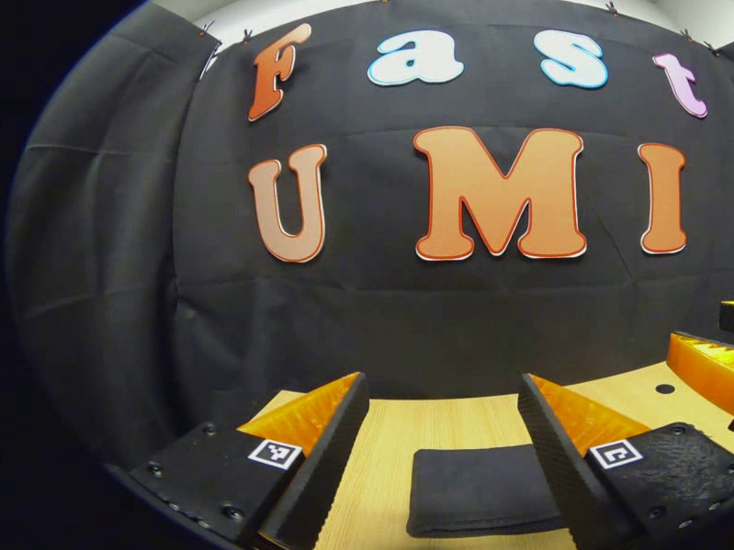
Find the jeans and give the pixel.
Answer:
(479, 491)

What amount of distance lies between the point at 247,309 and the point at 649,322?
1006 millimetres

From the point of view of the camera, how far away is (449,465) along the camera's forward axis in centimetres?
38.0

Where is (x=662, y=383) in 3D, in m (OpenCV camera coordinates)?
(0.673, 0.327, 0.384)

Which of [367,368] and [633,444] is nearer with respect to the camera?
[633,444]

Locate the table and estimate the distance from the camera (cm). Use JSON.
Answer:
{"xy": [443, 423], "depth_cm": 51.8}

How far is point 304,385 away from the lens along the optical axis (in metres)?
0.728

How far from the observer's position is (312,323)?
0.686 m

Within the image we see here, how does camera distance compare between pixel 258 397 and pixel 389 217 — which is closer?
pixel 389 217

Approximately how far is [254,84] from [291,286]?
2.372 ft

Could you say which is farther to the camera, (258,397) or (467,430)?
(258,397)

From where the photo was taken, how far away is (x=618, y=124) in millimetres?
372

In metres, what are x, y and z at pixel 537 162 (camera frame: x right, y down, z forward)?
(0.339, -0.265, 0.486)

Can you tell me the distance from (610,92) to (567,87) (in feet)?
0.353

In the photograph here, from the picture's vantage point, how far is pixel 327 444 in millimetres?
95

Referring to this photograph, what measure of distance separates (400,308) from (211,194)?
642 millimetres

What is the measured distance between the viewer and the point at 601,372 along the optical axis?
1.678 ft

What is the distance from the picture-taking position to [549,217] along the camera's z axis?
49.7 centimetres

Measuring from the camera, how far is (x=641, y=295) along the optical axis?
428 millimetres
